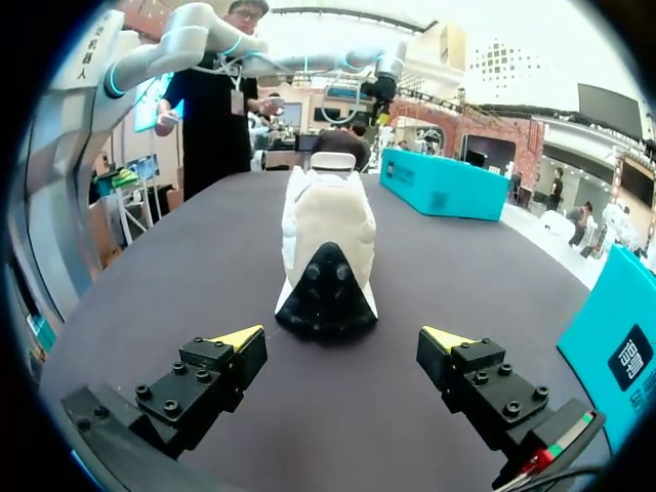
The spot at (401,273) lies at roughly 27.0cm from the camera.
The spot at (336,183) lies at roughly 14.3cm from the camera.
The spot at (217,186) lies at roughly 65.6cm from the camera.
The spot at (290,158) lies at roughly 244.9cm from the camera.
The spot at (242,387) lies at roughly 7.8cm from the camera.
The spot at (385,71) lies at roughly 52.4cm from the camera.
